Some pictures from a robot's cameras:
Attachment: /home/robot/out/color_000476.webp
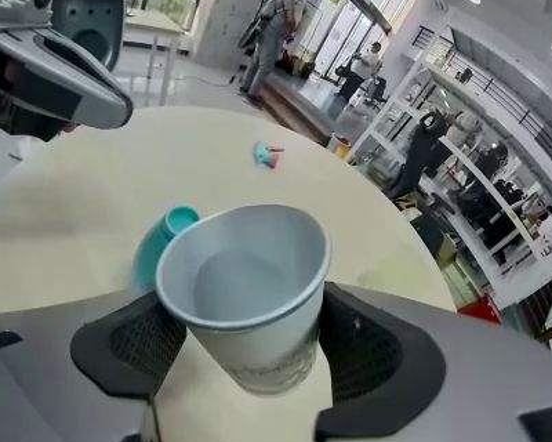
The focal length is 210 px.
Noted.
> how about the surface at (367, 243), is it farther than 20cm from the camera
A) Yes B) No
A
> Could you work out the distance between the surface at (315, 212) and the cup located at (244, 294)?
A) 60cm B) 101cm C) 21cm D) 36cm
D
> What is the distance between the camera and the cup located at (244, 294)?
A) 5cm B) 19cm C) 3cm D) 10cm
D
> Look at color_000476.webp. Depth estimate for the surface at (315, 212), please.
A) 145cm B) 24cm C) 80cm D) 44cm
D
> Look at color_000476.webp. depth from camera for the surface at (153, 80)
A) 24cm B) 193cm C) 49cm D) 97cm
B
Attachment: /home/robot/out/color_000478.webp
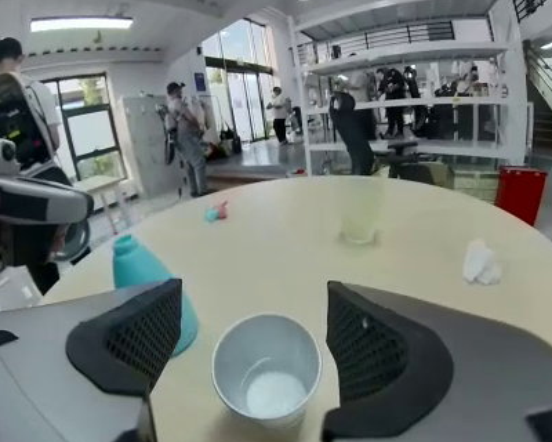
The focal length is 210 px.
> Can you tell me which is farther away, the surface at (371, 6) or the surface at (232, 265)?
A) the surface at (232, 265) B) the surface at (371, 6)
B
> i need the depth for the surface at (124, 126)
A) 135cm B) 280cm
B
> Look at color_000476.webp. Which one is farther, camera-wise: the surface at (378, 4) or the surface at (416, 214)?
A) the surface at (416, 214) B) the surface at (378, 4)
B
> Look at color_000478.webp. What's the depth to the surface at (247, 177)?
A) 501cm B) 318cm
B
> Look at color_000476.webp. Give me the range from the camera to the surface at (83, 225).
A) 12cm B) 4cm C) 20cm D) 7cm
C
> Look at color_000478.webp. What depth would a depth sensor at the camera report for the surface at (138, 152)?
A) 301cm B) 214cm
A
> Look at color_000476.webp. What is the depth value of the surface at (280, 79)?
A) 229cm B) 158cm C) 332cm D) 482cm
C
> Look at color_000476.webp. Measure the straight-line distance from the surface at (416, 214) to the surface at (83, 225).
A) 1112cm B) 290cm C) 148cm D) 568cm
C
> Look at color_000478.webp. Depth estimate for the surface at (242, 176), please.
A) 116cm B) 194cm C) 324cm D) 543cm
C
